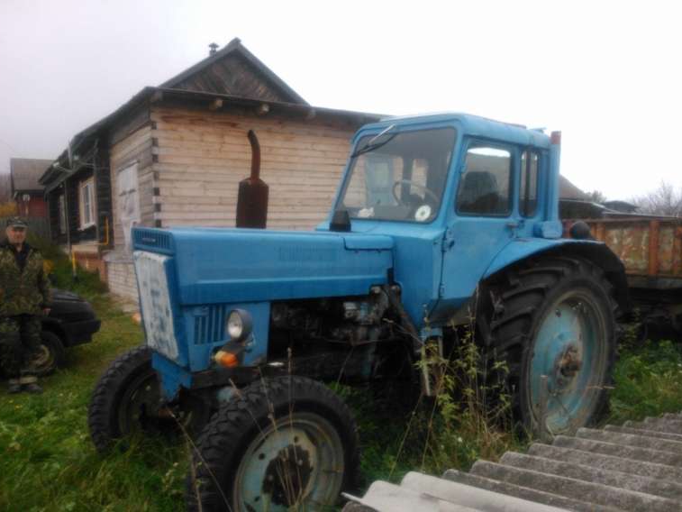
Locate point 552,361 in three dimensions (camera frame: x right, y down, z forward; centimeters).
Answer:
(152, 75, 417)

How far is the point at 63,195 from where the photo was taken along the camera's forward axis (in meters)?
18.4

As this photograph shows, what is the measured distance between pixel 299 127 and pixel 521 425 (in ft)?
28.0

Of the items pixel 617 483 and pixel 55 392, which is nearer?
pixel 617 483

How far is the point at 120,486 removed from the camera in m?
3.25

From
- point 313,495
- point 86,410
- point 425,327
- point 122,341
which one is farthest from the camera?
point 122,341

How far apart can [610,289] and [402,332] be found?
1.93 meters

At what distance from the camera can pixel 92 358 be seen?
720 cm

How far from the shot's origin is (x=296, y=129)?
11.2 meters

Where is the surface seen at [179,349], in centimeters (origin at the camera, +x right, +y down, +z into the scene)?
(-82, 47, 297)

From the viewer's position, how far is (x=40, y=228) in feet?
74.0

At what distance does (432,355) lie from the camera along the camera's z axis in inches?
141

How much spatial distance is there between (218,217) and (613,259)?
7.54m

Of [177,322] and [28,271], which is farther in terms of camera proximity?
[28,271]

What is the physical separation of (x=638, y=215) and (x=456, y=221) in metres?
7.46

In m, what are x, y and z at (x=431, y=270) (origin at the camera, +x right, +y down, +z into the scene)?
(0.55, 0.09, 3.49)

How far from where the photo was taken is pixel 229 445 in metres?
2.59

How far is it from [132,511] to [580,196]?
27.0 metres

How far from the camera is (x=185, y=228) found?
10.0 feet

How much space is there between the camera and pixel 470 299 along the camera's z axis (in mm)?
3782

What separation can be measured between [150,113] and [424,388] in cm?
805

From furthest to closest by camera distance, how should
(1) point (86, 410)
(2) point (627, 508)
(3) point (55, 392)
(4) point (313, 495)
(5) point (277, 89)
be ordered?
(5) point (277, 89), (3) point (55, 392), (1) point (86, 410), (4) point (313, 495), (2) point (627, 508)

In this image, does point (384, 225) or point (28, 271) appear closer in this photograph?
point (384, 225)
